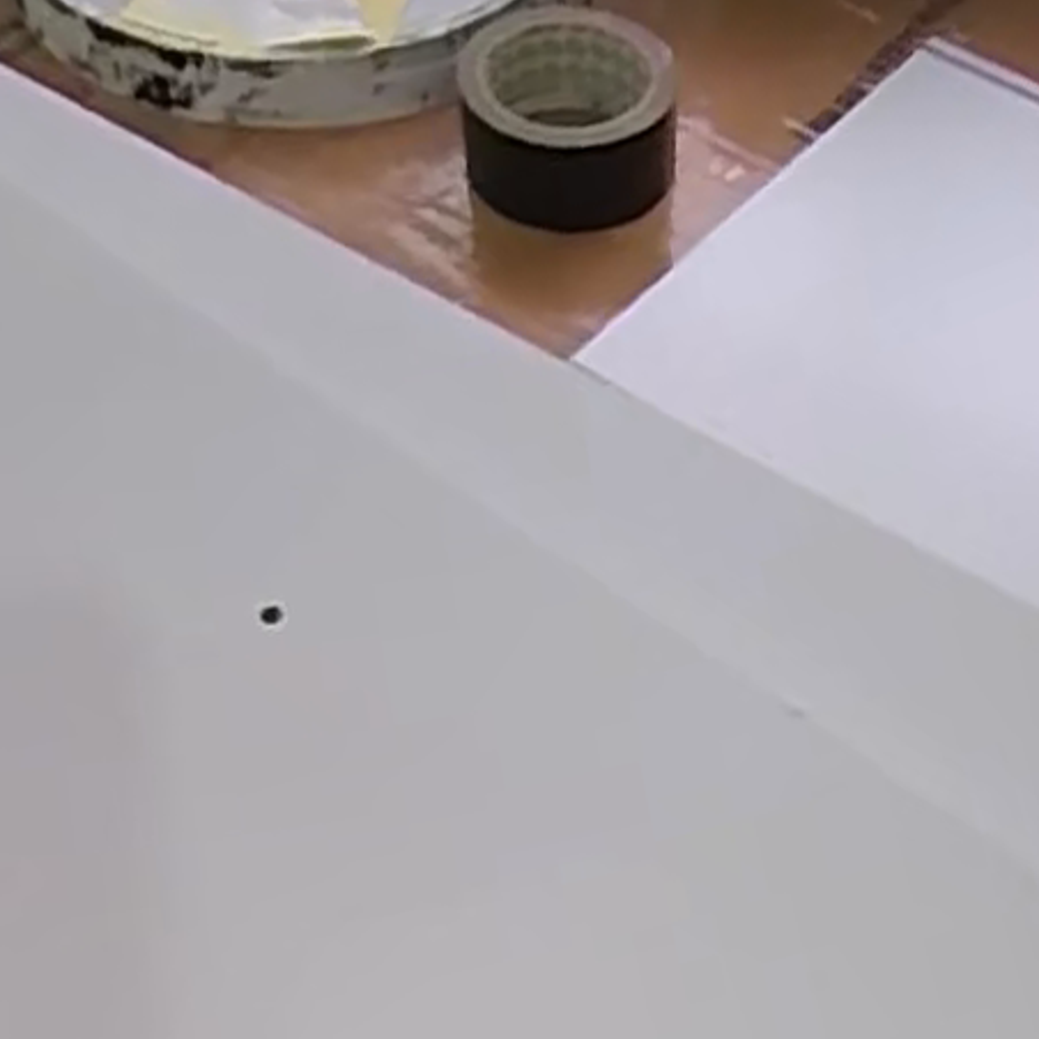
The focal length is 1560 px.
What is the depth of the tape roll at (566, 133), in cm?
69.4
